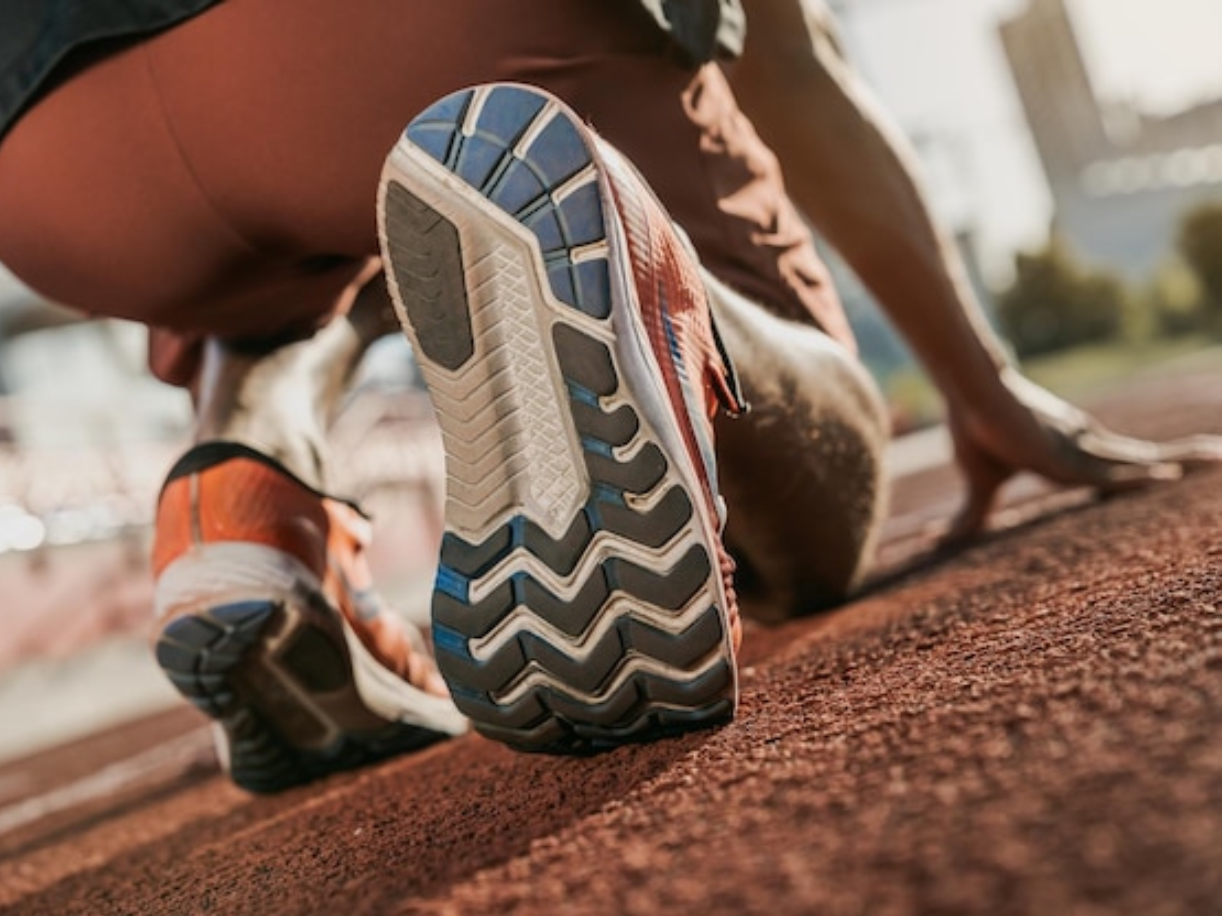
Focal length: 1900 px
To pick up the orange and white sneaker at (564,428), how wide is it across? -> Approx. 11.3cm
Tell me the distance from the camera to the orange and white sneaker at (564,428). -> Approx. 72.3cm
